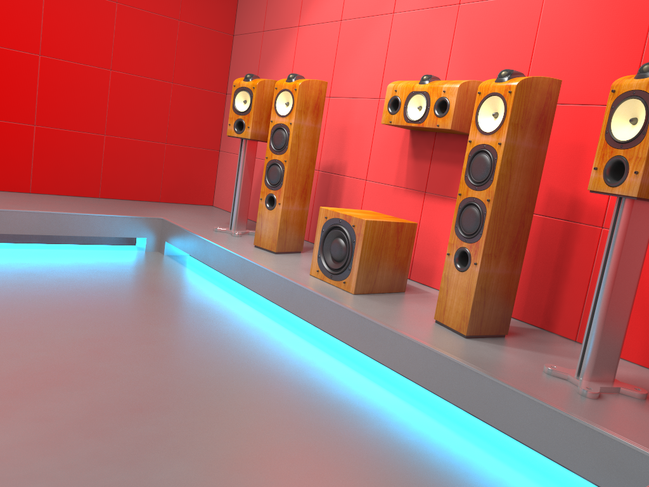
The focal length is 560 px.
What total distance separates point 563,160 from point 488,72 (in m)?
0.63

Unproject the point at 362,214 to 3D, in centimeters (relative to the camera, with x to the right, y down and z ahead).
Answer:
(19, -15, 281)

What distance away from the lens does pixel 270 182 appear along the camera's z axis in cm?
334

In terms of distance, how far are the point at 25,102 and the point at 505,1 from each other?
10.8 feet

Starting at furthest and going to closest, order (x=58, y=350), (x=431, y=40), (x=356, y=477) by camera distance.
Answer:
(x=431, y=40), (x=58, y=350), (x=356, y=477)

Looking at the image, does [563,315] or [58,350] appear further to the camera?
[563,315]

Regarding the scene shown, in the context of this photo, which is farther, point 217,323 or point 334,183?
point 334,183

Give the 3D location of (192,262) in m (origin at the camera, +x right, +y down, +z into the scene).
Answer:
(-0.91, 0.13, 3.88)

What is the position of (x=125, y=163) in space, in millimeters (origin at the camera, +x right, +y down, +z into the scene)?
(-1618, -646, 4562)

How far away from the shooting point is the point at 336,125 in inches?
147

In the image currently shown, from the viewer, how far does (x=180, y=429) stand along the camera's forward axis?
170cm

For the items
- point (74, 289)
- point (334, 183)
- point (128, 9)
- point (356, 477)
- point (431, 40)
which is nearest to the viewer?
point (356, 477)

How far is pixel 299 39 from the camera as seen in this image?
161 inches

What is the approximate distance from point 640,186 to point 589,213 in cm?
73

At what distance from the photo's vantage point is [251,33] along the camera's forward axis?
4.64 metres

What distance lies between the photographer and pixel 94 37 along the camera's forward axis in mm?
4222

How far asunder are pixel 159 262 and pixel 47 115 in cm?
148

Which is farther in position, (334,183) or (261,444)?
(334,183)

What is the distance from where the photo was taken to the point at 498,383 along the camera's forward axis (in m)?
1.81

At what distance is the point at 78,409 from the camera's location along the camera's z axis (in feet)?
5.65

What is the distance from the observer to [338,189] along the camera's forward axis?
371 centimetres

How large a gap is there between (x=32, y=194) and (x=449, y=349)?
342 centimetres

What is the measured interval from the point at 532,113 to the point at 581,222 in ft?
1.93
